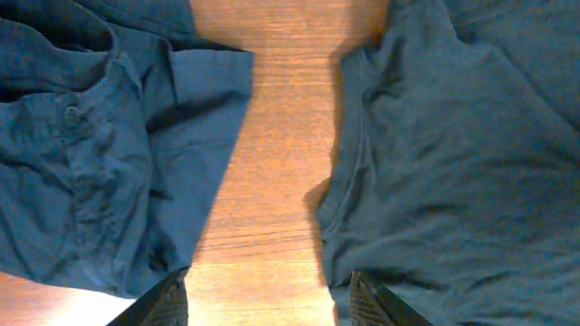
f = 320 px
I need the approach-axis distance from the fingertips to the dark garment at (105, 97). Use centimeters. The dark garment at (105, 97) is 15.7 centimetres ahead.
How far do I need to slide sideways to line up with the dark garment at (105, 97)? Use centimeters. Best guess: 11.9 centimetres left.
Which direction along the image's vertical axis must the gripper shift to point at the dark garment at (105, 97)? Up, in the image.
